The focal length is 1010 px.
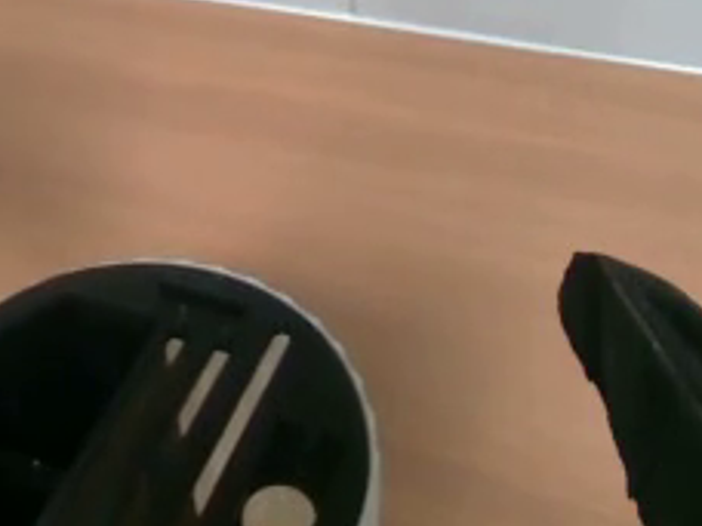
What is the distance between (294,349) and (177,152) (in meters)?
0.406

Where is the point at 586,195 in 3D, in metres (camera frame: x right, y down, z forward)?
(0.134, -0.040, 0.646)

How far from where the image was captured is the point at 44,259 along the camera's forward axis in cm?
60.8

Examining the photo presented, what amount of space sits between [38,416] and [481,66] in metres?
0.516

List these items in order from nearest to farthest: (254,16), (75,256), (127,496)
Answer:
(127,496) < (75,256) < (254,16)

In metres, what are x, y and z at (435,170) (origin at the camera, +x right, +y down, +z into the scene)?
(0.049, -0.058, 0.665)

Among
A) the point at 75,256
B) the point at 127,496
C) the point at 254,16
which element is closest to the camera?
the point at 127,496

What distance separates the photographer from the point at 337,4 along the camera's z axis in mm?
784

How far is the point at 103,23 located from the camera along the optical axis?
31.87 inches

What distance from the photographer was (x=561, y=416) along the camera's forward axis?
0.531 m

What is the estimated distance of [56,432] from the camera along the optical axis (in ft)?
0.972

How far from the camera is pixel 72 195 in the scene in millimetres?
656

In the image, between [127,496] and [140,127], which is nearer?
[127,496]

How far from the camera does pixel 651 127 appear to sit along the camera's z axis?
0.689 metres

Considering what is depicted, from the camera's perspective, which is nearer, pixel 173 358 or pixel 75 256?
pixel 173 358

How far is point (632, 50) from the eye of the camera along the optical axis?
73.1 cm

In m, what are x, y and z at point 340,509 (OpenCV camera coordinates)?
(-0.004, 0.066, 0.274)

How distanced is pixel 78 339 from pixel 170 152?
1.282 ft

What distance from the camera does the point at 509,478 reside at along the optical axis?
0.507 metres

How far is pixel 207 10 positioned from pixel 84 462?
0.597m

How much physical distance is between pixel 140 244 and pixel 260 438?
13.79 inches

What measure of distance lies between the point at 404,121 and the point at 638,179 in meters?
0.149

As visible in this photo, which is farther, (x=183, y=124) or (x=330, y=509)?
(x=183, y=124)
